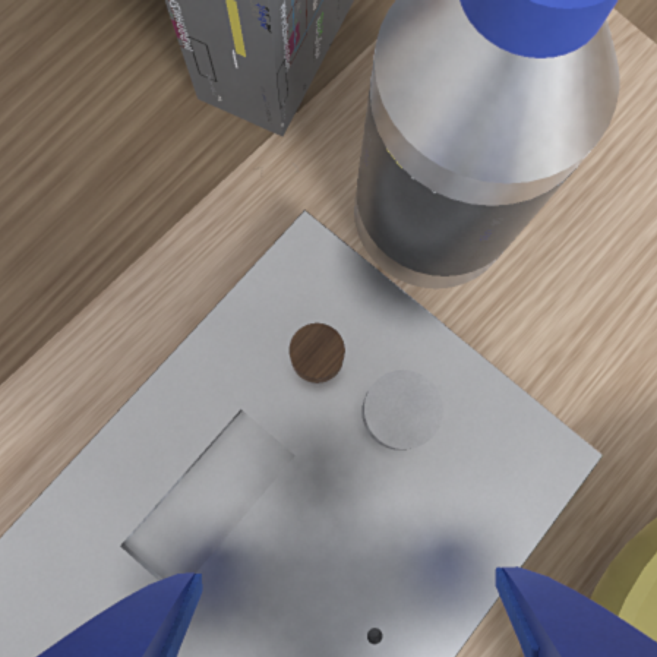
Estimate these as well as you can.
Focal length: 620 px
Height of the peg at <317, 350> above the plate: 1.2cm
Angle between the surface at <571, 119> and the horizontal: 57 deg
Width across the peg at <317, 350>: 1.7cm
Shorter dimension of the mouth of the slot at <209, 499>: 2.2cm
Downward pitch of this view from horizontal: 77 deg
